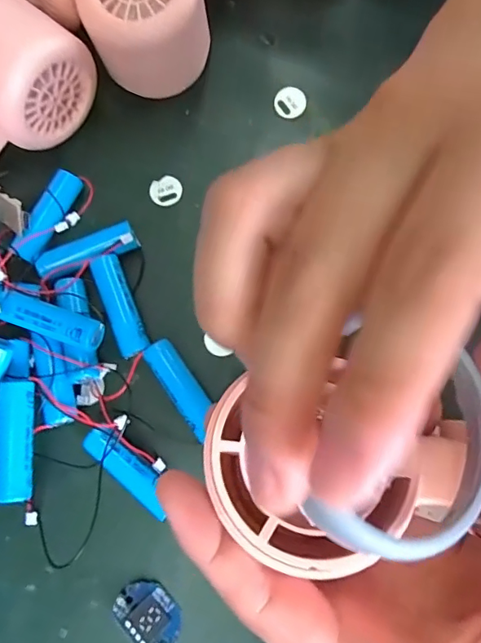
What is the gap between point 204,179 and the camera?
0.251 m

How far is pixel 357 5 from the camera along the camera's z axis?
0.867 feet

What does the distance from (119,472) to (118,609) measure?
0.055 metres

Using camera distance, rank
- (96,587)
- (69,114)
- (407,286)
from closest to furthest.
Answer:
(407,286) → (96,587) → (69,114)

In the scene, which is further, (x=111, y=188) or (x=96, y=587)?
(x=111, y=188)

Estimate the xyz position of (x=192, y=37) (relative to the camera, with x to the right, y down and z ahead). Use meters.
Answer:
(-0.023, -0.137, 0.228)

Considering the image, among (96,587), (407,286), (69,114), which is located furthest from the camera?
(69,114)

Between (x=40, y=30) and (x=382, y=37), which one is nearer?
(x=40, y=30)

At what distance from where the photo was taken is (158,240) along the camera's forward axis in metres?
0.246

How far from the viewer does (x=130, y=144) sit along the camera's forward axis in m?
0.253

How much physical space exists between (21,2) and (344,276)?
231mm

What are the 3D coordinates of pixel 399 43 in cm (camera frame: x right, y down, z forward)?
(8.7, -15.3, 26.2)

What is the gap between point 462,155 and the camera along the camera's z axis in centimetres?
8.5

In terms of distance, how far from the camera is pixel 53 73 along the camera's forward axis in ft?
0.706

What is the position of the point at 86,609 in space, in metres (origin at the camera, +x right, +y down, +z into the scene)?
(-0.067, 0.123, 0.213)

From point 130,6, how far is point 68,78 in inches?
1.73

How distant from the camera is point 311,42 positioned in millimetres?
261

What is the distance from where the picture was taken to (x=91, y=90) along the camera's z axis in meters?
0.243

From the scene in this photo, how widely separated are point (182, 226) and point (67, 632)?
0.623 feet

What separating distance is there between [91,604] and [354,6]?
32.7 centimetres

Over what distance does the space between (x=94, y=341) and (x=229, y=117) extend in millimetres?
141

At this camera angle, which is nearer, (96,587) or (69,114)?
(96,587)

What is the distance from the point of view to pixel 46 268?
0.750 feet
